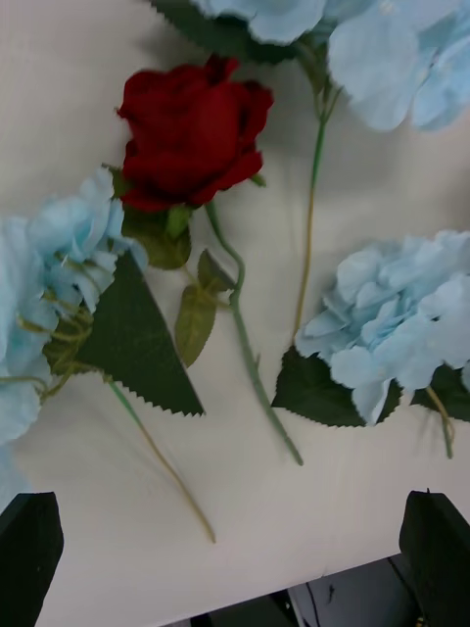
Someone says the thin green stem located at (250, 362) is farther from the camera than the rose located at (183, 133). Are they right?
Yes.
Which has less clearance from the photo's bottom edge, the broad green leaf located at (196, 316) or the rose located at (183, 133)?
The broad green leaf.
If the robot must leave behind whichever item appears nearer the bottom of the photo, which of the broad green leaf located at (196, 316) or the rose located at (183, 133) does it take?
The rose.
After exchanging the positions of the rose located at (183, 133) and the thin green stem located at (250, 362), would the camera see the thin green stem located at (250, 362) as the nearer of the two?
Yes.
